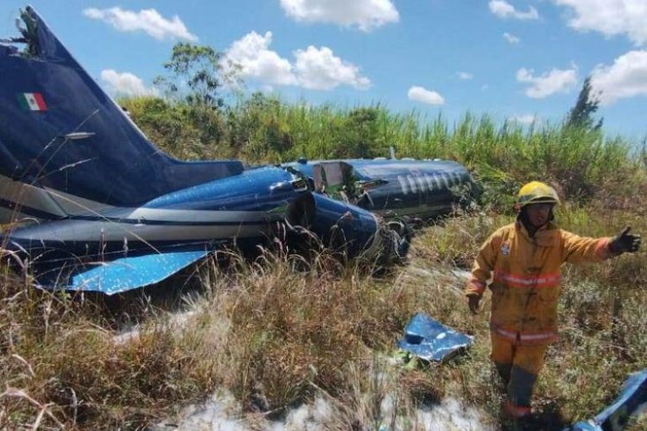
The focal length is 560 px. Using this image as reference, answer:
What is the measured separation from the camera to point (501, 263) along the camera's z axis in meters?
3.66

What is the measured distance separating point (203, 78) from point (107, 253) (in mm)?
11375

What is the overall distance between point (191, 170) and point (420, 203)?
444 centimetres

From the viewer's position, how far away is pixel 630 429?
11.0ft

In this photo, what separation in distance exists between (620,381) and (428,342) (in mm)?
1330

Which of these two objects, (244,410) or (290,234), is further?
(290,234)

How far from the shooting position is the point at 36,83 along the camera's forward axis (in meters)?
4.66

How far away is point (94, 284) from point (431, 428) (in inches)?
104

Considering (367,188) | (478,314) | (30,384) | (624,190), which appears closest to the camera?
(30,384)

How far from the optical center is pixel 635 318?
4539 millimetres

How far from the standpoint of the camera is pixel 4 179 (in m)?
4.46

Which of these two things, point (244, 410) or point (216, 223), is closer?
point (244, 410)

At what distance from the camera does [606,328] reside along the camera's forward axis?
4.64 metres

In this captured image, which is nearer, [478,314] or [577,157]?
[478,314]

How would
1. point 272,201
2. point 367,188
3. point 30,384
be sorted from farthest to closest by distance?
point 367,188 → point 272,201 → point 30,384

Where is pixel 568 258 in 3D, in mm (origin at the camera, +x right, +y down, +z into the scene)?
(1539, 269, 3494)

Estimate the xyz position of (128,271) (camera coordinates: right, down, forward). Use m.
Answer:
(-1.57, 0.45, 4.46)

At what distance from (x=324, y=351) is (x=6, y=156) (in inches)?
118

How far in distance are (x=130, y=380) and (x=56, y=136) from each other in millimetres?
2455

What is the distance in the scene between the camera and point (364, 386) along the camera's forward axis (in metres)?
3.59

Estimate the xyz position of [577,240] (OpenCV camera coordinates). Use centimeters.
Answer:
(159, 16, 347)

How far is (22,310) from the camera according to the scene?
3475mm

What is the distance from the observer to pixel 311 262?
18.3 feet
